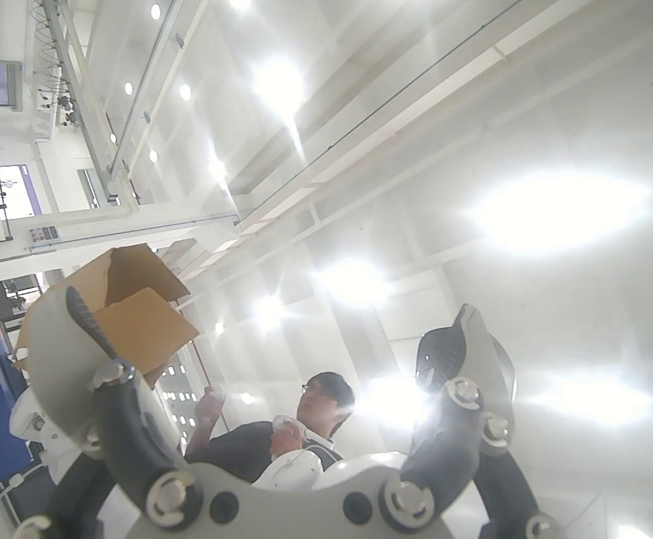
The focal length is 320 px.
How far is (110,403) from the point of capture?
0.065 meters

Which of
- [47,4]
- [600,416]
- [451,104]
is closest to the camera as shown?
[600,416]

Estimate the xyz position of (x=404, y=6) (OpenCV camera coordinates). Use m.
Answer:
(1.026, -3.430, 4.259)

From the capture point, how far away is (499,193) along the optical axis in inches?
177.52

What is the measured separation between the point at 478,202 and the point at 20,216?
7923 mm

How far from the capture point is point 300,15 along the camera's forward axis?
181.60 inches

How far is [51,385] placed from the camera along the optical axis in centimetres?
6.8

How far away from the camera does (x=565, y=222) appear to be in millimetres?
4049

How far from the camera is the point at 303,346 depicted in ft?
20.863

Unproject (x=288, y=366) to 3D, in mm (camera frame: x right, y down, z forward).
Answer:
(-798, 2044, 6507)

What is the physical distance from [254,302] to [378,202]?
11.565ft

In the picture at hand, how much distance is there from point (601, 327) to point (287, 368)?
16.640 feet

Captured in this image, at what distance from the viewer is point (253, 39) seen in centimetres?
494.4

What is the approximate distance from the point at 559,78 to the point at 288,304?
5462 millimetres

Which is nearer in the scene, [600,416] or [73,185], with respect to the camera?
[600,416]

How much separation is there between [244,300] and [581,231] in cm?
615.4

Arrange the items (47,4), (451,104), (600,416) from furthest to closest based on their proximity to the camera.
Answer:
(47,4) > (451,104) > (600,416)

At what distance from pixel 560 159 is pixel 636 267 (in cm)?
152.4

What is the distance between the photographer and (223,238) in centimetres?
728.6

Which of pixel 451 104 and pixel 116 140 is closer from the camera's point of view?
pixel 451 104

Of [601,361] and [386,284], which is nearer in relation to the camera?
[601,361]

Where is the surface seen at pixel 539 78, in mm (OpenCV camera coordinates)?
(2694, -2413, 4190)

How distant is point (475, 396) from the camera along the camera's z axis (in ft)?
0.271
